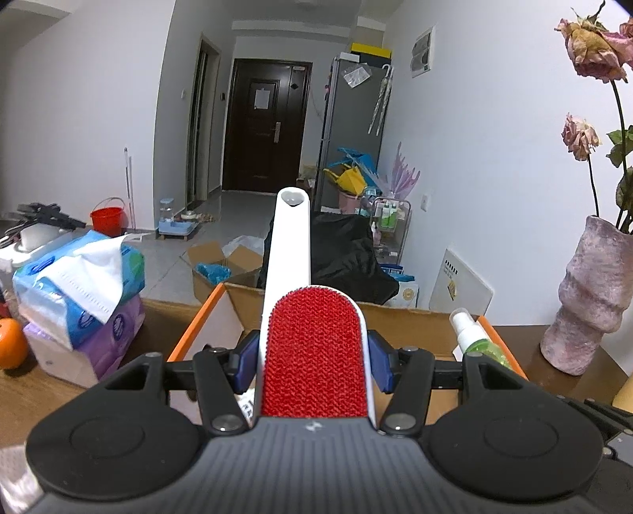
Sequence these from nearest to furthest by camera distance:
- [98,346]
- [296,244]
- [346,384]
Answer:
[346,384], [296,244], [98,346]

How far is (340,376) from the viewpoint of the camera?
0.374 ft

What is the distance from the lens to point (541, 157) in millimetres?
687

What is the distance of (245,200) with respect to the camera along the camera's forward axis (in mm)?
3927

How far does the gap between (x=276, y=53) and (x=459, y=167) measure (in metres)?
3.688

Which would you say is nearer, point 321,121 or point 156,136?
point 156,136

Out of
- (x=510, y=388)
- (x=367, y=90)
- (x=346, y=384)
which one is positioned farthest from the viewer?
(x=367, y=90)

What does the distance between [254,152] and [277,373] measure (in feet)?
14.744

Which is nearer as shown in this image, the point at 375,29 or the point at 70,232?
the point at 70,232

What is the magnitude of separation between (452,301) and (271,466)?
1.299 m

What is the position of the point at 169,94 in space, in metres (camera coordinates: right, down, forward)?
(-1.300, -1.509, 2.082)

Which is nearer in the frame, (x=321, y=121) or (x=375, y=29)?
(x=375, y=29)

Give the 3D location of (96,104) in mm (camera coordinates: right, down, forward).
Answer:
(-1920, -1404, 1777)

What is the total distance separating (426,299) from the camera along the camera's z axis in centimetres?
147.8

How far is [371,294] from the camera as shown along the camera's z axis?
1.208 metres

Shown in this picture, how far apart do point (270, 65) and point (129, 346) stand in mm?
4497

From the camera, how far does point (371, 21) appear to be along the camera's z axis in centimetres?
252.0

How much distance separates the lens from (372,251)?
1.326 metres

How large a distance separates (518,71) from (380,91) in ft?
6.211

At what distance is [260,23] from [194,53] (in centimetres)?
153.5

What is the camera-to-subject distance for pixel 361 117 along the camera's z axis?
249.1cm

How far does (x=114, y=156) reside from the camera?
6.589ft

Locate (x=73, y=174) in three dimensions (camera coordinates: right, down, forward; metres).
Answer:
(-2.269, -0.844, 1.992)
